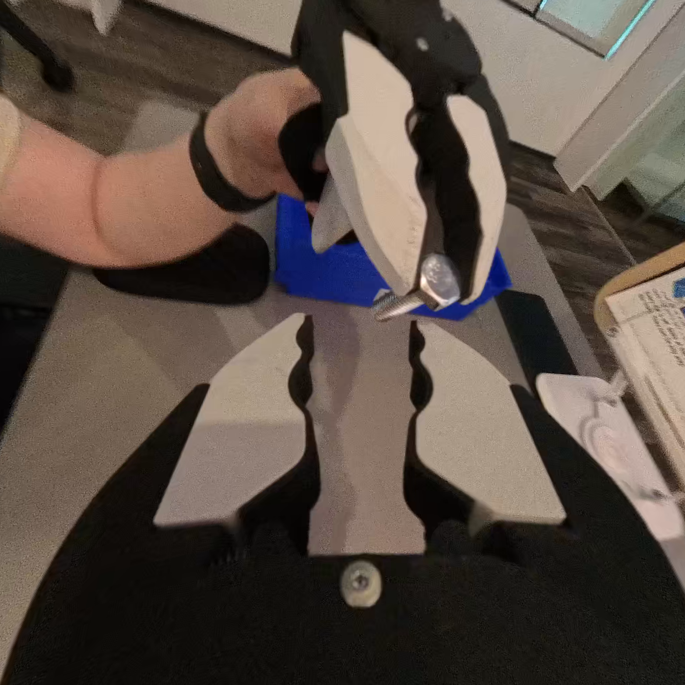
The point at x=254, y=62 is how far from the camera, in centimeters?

It's roughly 224.8 centimeters from the lens.

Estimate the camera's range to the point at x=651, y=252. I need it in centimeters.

Somewhere near 278.3 centimeters.

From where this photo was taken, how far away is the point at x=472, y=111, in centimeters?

I'd say 13.9 centimeters.

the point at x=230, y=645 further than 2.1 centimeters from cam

Yep.

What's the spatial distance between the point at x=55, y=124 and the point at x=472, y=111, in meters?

~1.942 meters

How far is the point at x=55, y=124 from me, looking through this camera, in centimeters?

About 147.4 centimeters from the camera.

